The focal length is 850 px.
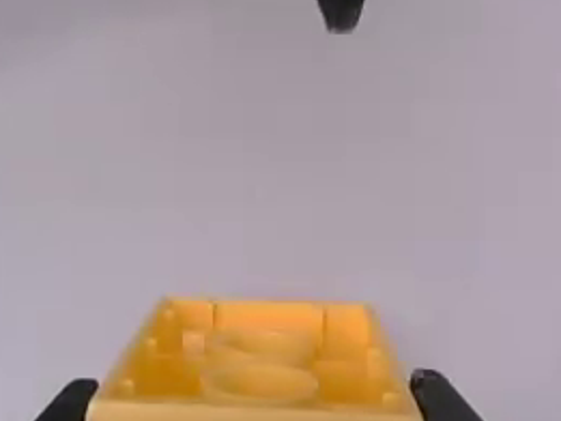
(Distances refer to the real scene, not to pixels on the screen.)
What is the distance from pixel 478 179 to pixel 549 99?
0.04 meters

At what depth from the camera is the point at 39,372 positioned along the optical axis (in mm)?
351

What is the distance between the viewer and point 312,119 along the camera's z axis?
0.35m

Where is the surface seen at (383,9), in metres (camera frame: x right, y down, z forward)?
(0.044, -0.086, 0.357)

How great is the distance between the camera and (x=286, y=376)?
91 millimetres

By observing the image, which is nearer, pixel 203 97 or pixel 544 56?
pixel 544 56

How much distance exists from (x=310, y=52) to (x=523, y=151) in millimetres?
98

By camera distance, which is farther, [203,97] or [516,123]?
[203,97]

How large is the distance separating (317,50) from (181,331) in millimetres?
262

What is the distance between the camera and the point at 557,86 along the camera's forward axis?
329 millimetres

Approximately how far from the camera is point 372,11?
35.8cm

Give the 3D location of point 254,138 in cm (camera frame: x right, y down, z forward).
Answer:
(-1.1, -3.1, 35.6)

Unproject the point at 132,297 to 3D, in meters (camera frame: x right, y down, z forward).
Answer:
(-0.061, 0.035, 0.350)

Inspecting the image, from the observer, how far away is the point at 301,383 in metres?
0.09

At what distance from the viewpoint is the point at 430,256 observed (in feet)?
1.06

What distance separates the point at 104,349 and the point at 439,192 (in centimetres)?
14.8

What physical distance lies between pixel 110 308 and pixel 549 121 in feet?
0.62

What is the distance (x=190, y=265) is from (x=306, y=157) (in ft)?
0.21

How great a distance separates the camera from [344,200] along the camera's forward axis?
0.34 m

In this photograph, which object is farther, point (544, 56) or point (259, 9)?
point (259, 9)

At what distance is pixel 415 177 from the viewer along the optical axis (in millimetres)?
334
